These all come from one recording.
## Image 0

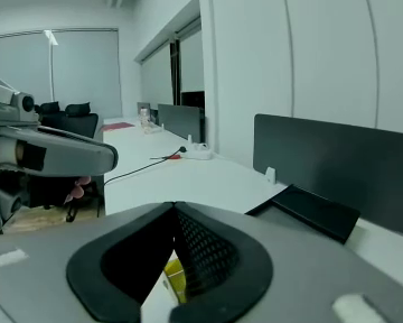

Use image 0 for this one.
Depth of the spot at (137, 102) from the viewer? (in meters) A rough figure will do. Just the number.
2.7
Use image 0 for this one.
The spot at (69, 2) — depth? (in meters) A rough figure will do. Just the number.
1.5
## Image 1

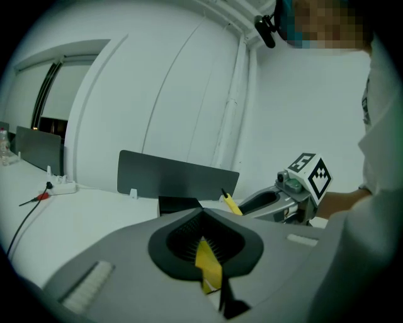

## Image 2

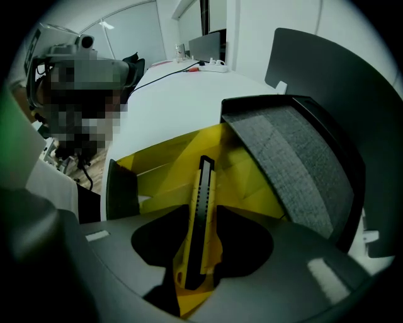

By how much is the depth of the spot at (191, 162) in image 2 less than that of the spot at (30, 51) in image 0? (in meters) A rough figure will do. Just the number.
1.3
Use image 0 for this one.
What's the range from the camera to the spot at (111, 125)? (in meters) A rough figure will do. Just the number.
1.9
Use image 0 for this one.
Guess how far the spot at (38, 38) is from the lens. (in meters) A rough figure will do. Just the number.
1.5
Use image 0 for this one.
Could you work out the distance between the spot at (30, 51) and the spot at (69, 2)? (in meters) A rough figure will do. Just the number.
1.1
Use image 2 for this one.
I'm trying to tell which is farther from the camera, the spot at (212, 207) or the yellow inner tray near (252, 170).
yellow inner tray near (252, 170)
